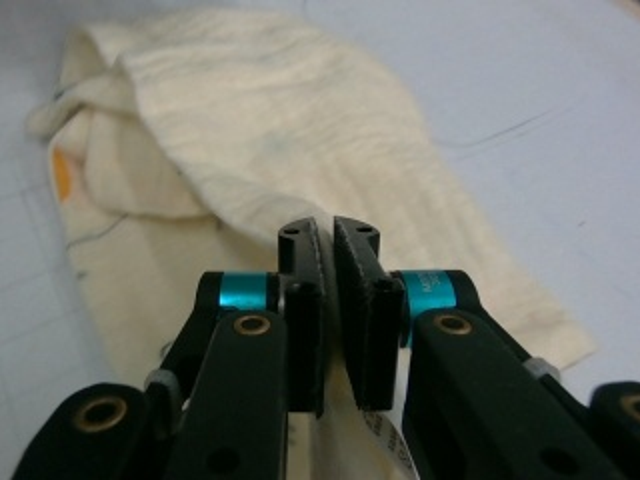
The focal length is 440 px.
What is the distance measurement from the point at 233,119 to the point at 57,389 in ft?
0.404

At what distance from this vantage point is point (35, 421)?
0.128 m

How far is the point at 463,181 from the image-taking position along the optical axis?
0.707 ft

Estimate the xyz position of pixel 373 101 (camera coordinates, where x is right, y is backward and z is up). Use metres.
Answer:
(0.026, -0.217, 0.069)

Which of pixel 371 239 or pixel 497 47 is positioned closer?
pixel 371 239

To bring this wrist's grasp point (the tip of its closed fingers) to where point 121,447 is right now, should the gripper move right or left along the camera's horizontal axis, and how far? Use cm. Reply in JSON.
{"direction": "left", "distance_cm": 2.0}

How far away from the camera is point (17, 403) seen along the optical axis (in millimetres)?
129

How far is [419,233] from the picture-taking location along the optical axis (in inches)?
7.58

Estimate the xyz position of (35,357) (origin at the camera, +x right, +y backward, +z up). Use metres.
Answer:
(-0.096, -0.137, -0.039)

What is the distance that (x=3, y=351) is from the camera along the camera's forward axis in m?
0.136

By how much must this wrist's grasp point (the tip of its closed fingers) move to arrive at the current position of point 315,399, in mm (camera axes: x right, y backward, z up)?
(1, 33, -23)

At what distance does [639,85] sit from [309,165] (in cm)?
23.3

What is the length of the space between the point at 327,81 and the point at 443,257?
0.328 ft

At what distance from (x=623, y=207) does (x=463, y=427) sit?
218 mm

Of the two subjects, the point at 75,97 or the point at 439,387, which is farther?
the point at 75,97

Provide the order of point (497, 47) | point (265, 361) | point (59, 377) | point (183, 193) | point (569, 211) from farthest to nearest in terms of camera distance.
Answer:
point (497, 47) > point (569, 211) > point (183, 193) > point (59, 377) > point (265, 361)

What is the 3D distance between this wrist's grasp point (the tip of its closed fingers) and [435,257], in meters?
0.091

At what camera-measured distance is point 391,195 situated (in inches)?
7.70

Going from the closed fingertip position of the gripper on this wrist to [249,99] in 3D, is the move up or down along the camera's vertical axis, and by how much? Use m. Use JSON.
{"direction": "up", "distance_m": 0.070}

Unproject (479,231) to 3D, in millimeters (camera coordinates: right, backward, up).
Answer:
(70, -200, 4)

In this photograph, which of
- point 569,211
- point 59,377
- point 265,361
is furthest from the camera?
point 569,211

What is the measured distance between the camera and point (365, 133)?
202 millimetres

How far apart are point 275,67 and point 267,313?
0.167 m

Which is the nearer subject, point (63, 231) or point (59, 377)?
point (59, 377)

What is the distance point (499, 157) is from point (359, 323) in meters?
0.177

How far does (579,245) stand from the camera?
0.209 meters

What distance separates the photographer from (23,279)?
149mm
